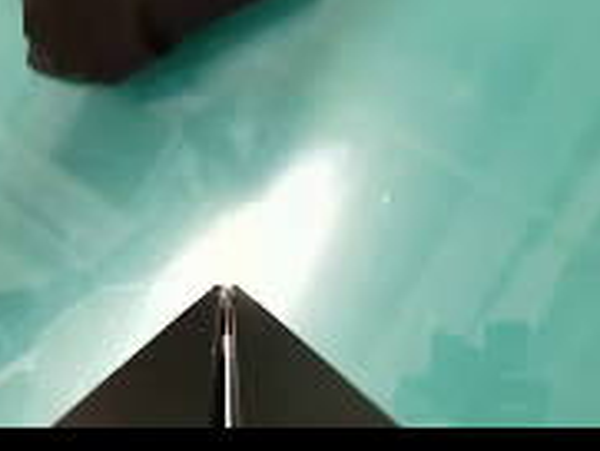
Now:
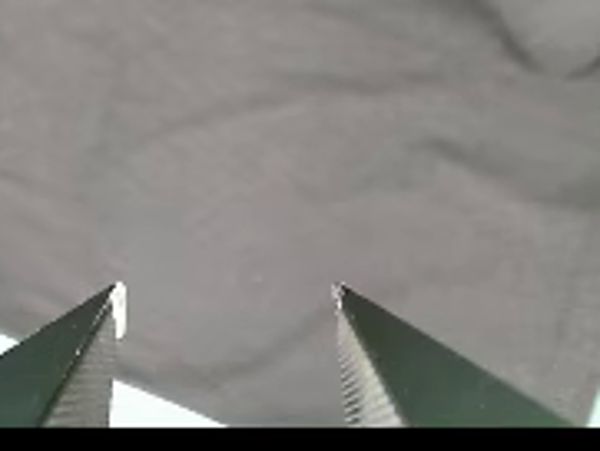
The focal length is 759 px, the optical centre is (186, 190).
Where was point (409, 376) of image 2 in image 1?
on the gripper
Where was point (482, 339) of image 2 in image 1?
out of view
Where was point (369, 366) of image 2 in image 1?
on the gripper
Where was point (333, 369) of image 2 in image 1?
out of view
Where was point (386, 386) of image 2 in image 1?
on the gripper
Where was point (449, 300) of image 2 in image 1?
out of view
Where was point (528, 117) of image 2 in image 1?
out of view
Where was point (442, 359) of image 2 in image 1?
on the gripper
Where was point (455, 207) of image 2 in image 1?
out of view
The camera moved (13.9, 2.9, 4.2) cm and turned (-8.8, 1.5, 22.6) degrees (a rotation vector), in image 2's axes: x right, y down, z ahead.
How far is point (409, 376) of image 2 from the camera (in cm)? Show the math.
In image 1: it moves with the camera, so can't triangulate
Estimated depth ~ 12.9 cm
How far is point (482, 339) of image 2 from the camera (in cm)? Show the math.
In image 1: out of view, so can't triangulate
Estimated depth ~ 31.7 cm
